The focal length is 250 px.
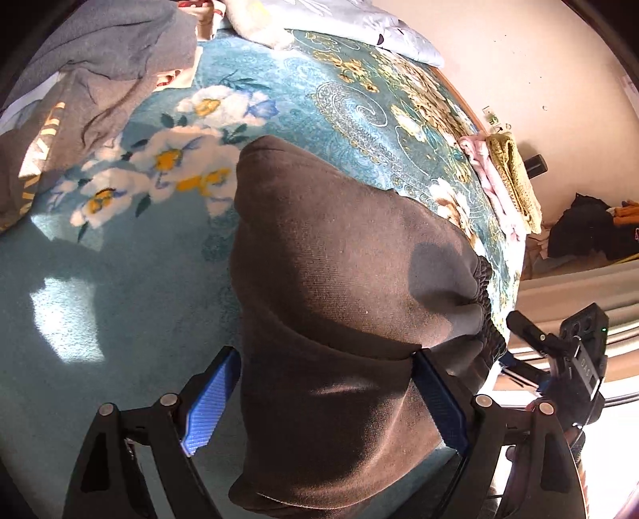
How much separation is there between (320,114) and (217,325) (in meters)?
0.256

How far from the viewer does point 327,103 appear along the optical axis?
25.8 cm

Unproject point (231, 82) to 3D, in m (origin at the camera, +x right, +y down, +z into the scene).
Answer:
(-0.104, -0.222, 0.193)

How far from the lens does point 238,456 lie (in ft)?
0.451

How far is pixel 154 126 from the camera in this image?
14.8 centimetres

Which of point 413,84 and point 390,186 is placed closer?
point 390,186

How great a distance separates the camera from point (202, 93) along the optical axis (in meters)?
0.174

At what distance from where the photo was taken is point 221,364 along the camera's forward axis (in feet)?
0.305

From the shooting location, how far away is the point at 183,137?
16.2 cm

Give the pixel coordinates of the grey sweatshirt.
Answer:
(92, 80)

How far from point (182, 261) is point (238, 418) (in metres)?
0.118

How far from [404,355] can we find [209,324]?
4.90 inches

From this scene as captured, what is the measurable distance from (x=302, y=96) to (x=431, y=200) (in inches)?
9.00

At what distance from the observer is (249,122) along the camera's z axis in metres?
0.197

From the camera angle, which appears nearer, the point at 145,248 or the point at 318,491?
the point at 318,491

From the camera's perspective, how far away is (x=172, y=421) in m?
0.057

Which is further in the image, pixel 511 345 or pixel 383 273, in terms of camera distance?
pixel 511 345

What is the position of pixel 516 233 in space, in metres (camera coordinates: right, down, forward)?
(0.476, -0.115, 0.458)
